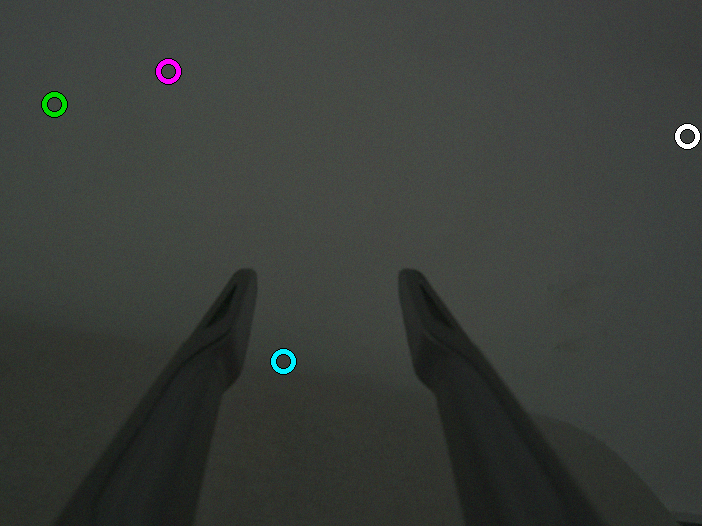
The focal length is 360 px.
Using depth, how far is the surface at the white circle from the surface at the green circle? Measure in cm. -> 95.9 centimeters
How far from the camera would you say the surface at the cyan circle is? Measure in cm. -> 62.9 centimeters
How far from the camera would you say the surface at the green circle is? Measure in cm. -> 53.8 centimeters
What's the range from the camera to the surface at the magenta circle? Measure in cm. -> 51.6 centimeters
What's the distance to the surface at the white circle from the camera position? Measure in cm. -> 50.1 centimeters
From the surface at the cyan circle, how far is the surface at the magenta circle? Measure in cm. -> 50.9 centimeters
